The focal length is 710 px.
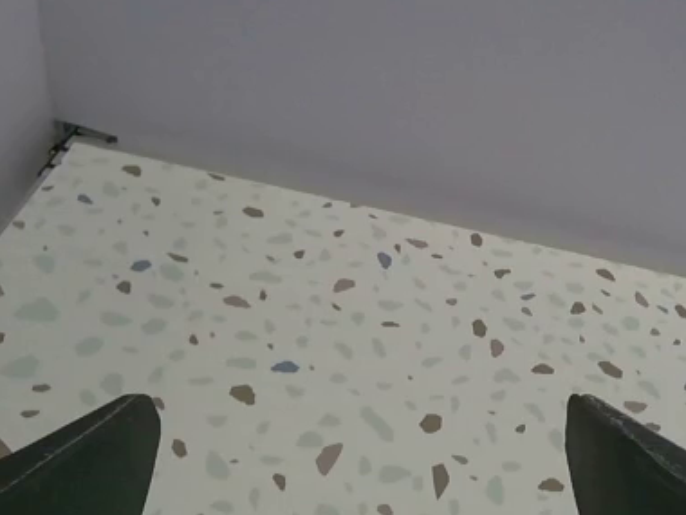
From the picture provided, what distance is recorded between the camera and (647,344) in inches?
23.05

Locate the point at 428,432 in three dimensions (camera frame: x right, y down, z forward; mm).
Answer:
(59, 120, 476)

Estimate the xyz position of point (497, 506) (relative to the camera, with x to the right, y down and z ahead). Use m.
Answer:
(0.099, 0.160, 0.439)

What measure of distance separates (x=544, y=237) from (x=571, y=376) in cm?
19.9

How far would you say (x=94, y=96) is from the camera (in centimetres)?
67.5

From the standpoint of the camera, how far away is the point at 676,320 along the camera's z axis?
617 mm

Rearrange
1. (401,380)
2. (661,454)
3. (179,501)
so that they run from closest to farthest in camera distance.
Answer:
(661,454), (179,501), (401,380)

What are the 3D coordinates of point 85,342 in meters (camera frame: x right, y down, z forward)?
(-0.173, 0.058, 0.487)

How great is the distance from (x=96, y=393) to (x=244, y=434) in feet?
0.322

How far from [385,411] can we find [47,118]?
1.432ft

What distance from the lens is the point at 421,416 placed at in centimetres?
48.6

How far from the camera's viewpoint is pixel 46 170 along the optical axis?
0.645 m

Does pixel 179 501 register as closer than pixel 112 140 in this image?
Yes

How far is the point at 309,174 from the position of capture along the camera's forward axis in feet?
2.274

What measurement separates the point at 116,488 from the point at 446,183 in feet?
1.909

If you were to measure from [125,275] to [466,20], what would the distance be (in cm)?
34.1

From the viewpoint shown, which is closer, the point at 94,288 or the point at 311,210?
the point at 94,288

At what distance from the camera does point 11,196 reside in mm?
640

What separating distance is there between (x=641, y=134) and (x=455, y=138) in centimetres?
16.8

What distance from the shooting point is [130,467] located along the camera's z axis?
13.3 centimetres

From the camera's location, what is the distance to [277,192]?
66.1cm

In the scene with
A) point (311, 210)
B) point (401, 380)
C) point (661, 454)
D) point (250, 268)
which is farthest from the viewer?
point (311, 210)

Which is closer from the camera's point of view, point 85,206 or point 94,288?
point 94,288
